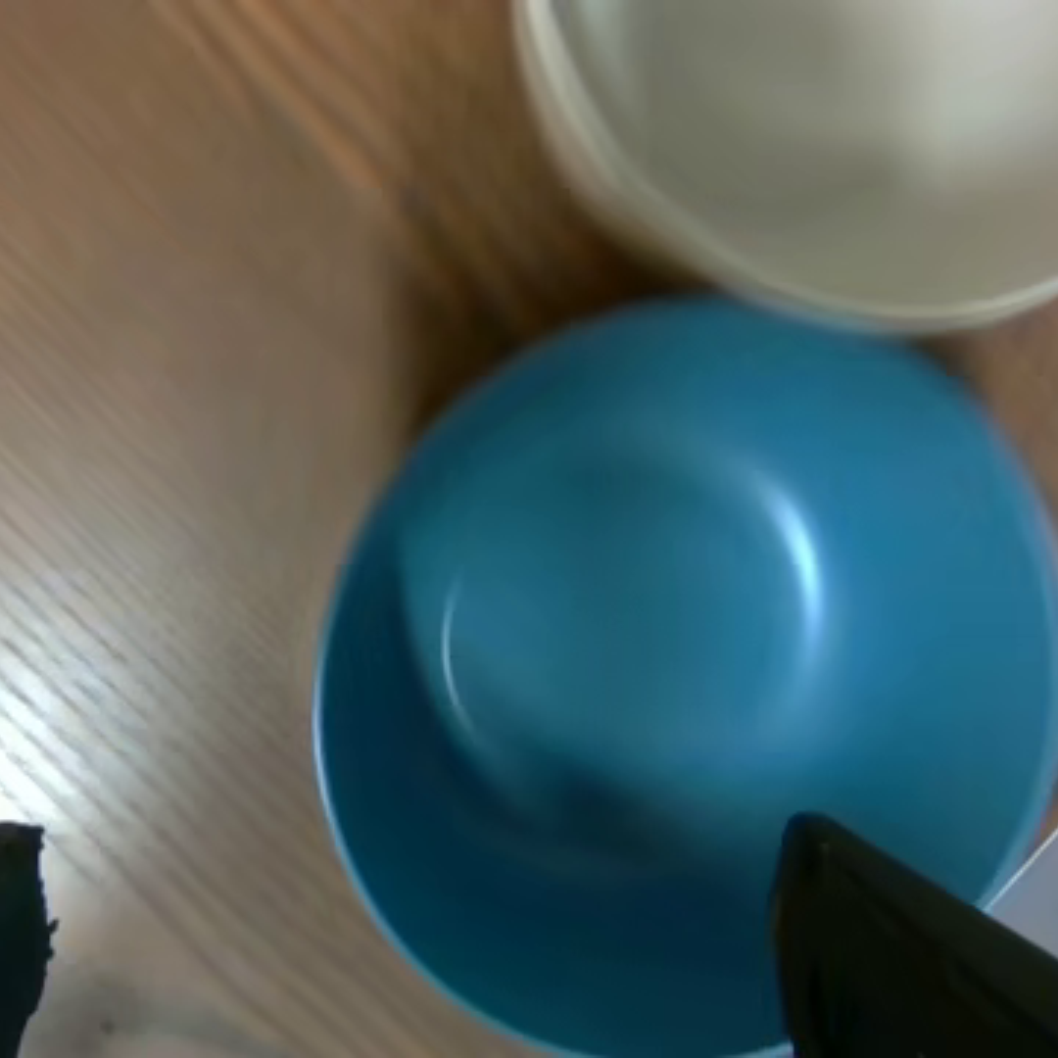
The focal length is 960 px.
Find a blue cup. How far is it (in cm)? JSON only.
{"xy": [697, 612], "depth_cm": 26.2}
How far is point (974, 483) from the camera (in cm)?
20.6
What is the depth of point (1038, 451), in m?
0.271
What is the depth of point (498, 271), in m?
0.247
